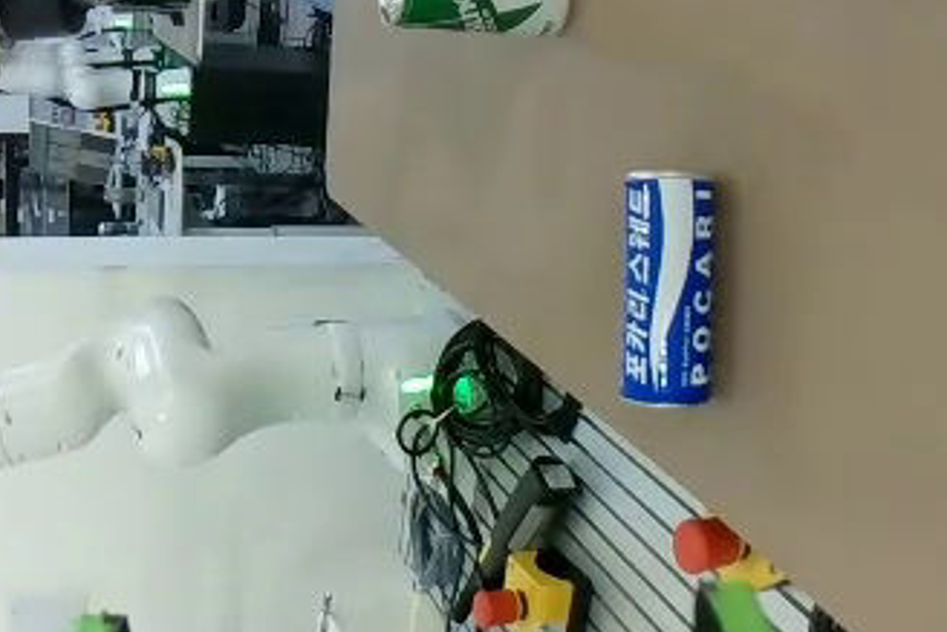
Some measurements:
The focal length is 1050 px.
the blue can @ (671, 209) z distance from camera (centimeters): 56.2
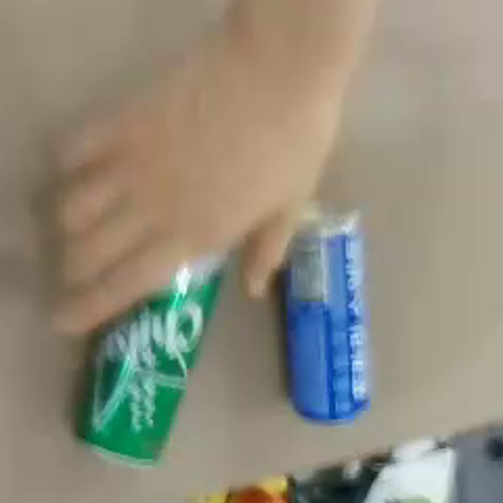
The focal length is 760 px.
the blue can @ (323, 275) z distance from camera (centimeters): 45.3
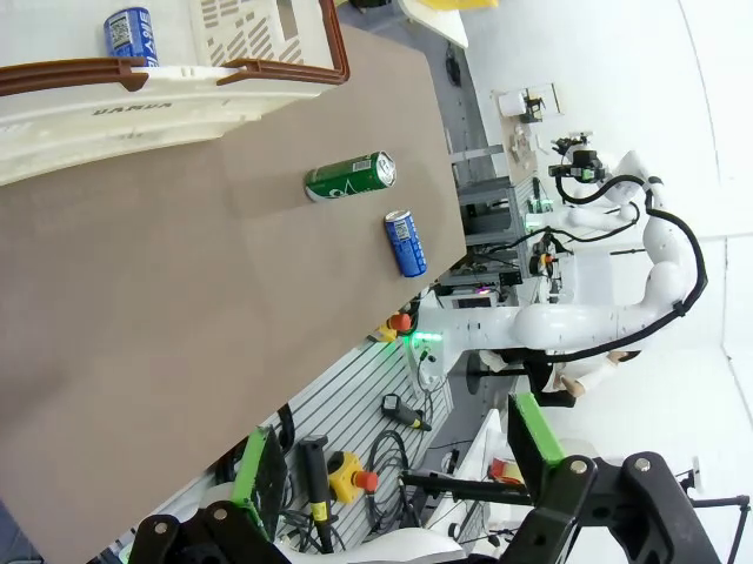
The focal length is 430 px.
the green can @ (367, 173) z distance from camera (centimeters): 56.8
